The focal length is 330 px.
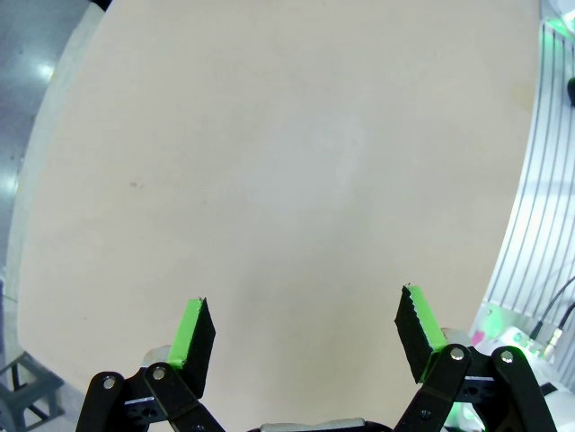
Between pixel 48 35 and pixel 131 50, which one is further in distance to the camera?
pixel 48 35

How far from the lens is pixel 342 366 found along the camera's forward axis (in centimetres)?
34.5

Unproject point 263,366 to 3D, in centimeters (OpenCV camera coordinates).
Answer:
(-2.7, 16.8, 35.0)

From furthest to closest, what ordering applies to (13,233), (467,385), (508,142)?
(13,233)
(508,142)
(467,385)

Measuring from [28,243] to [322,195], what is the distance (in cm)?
42.4

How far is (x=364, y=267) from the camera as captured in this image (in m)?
0.344

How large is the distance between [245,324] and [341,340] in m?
0.109

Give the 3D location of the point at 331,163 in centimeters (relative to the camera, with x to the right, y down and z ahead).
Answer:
(4.8, -6.2, 34.6)

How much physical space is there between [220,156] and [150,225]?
0.115 metres

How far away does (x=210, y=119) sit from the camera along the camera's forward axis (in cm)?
35.4

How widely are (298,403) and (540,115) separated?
62.9 centimetres

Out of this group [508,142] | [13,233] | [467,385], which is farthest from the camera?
[13,233]

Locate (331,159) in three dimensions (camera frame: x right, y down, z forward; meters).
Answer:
(0.048, -0.066, 0.346)

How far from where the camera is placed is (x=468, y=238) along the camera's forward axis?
1.106ft

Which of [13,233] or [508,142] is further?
[13,233]

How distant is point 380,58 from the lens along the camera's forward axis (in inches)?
13.52

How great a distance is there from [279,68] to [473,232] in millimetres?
295

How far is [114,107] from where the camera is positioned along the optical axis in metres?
0.362

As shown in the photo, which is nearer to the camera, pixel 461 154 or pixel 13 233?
pixel 461 154

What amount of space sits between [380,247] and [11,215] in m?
1.837

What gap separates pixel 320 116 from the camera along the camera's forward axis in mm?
347

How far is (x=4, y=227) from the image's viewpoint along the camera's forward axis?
1.283m

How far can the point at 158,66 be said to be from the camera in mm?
359
